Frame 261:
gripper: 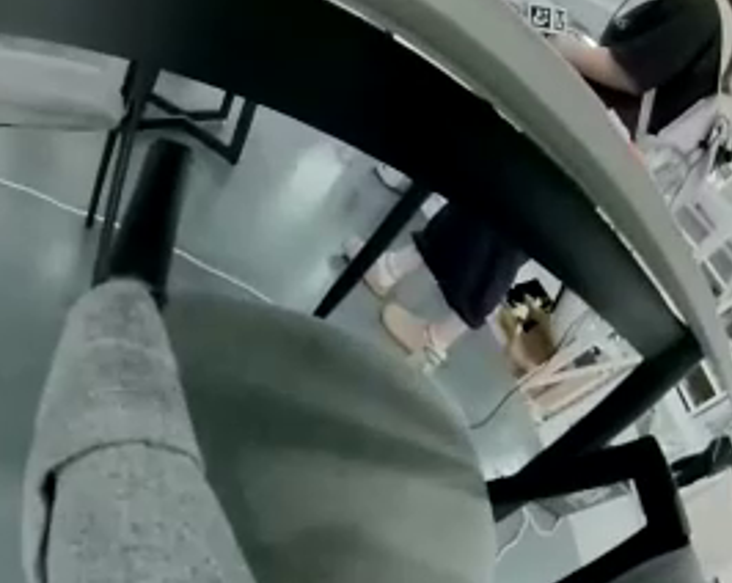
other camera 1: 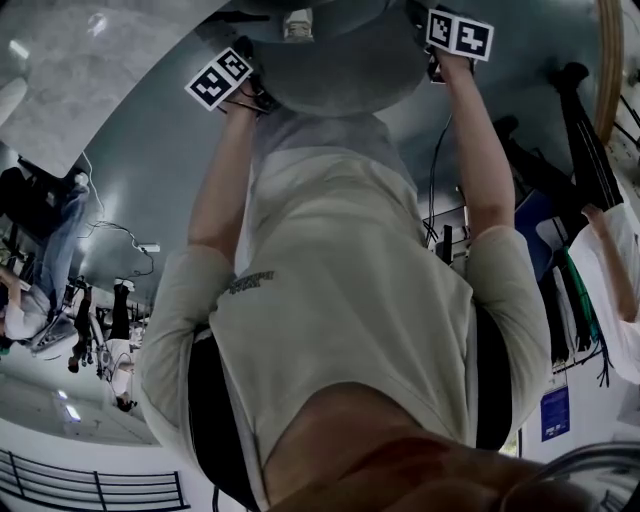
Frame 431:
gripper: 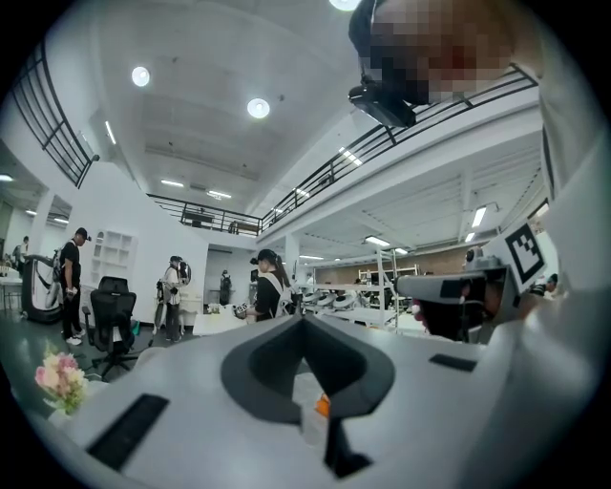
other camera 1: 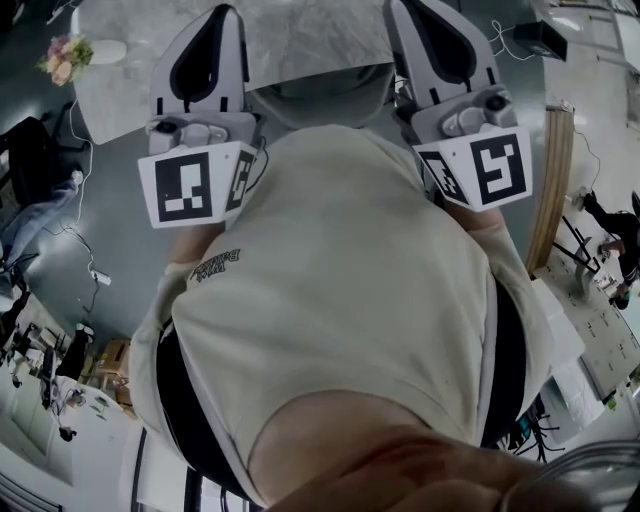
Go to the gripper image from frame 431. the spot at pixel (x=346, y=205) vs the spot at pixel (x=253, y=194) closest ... The spot at pixel (x=346, y=205).
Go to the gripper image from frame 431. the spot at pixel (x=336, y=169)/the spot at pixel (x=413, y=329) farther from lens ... The spot at pixel (x=336, y=169).
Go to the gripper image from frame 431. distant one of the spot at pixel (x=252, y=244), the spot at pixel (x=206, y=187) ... The spot at pixel (x=206, y=187).
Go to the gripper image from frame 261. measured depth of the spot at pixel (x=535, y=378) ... 2.03 meters.
